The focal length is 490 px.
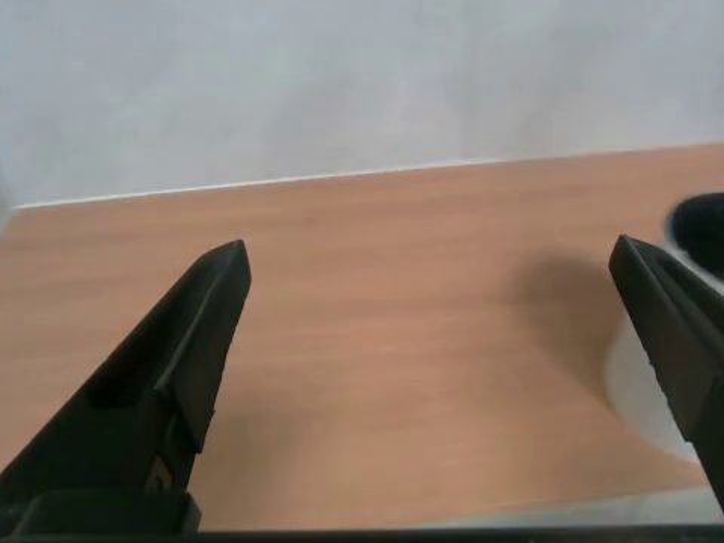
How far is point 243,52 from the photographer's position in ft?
2.41

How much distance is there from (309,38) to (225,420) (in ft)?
1.80

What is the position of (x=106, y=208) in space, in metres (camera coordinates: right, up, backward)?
(-0.424, 0.105, -0.841)

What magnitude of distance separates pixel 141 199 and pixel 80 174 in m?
0.11

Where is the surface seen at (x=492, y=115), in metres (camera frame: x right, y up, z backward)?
(0.227, 0.270, -0.826)

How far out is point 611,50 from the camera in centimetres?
76.2

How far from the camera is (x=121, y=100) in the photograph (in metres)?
0.77

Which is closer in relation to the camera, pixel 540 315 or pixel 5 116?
pixel 540 315

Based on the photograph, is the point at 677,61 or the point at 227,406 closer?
the point at 227,406

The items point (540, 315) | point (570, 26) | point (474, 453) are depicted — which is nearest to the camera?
point (474, 453)

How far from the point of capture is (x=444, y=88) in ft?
2.59

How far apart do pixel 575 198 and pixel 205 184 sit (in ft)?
2.07

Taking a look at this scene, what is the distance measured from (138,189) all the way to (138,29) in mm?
270

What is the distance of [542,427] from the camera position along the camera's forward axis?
467mm

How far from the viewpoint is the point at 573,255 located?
0.66 m

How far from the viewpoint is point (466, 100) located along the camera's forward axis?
80.5 cm

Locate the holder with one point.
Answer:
(649, 389)

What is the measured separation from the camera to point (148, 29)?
0.71 meters
